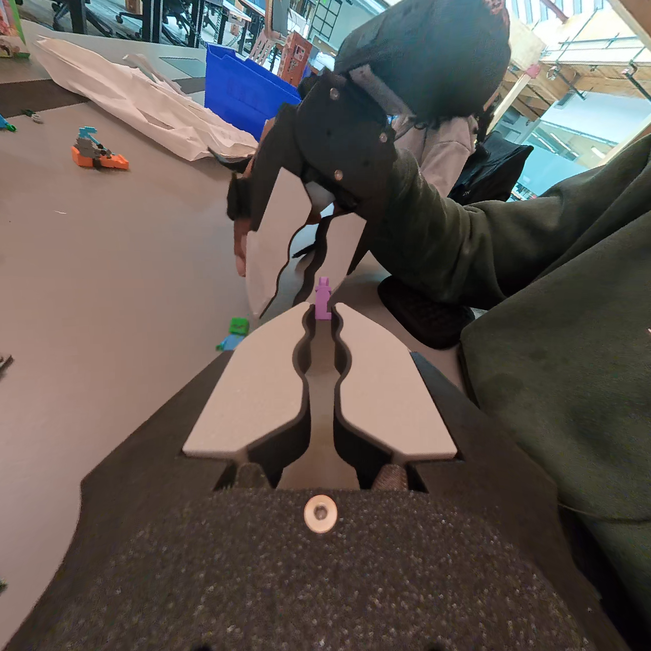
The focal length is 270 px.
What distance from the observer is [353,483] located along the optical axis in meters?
0.189

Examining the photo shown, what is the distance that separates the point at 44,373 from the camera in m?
0.150

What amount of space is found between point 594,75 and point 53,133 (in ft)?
25.372

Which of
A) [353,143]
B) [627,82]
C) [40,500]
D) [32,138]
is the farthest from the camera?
[627,82]

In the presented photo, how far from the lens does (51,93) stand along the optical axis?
32.9cm

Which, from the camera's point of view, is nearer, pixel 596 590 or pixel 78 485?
pixel 78 485

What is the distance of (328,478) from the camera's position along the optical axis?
18.4 centimetres

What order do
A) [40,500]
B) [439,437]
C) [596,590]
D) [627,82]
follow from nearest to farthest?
1. [439,437]
2. [40,500]
3. [596,590]
4. [627,82]

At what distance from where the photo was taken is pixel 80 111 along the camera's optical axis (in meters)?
0.333

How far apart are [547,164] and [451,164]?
564.8 centimetres

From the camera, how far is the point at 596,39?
14.064ft

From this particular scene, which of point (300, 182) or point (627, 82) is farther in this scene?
point (627, 82)

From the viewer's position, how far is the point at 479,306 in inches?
15.97

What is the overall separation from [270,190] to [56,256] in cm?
16.9

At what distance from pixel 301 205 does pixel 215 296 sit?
119 millimetres

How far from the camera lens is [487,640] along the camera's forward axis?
37 millimetres

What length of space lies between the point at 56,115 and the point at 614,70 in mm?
7423

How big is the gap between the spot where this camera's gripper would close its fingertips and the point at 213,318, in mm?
122

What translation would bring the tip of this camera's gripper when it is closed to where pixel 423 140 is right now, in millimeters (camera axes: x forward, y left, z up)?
(740, -318, 589)

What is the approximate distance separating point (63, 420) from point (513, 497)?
0.636ft

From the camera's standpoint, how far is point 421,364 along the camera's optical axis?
0.090m

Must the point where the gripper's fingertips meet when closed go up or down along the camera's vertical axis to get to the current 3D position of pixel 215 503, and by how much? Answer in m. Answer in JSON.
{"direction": "down", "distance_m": 0.042}

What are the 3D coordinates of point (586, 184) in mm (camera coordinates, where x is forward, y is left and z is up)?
(314, -301, 162)

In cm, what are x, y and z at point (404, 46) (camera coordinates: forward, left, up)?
(10.3, -3.0, 10.5)

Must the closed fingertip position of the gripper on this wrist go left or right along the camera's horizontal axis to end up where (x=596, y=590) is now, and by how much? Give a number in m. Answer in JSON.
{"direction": "right", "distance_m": 0.196}

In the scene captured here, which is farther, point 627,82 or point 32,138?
point 627,82

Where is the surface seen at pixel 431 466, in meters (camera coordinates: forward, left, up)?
(0.061, -0.024, -0.032)
